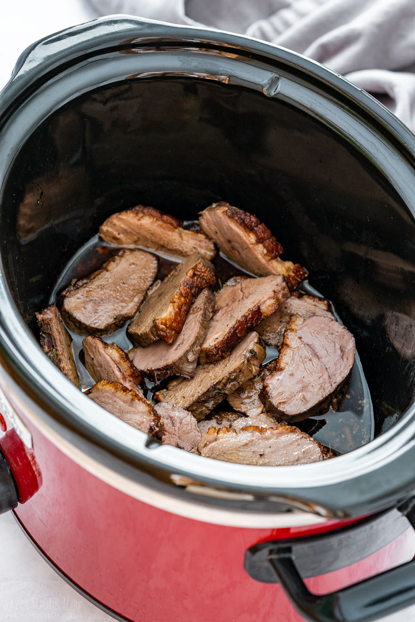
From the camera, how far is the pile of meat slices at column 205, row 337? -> Around 0.616 m
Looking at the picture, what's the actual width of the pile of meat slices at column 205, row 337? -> Around 0.185 m
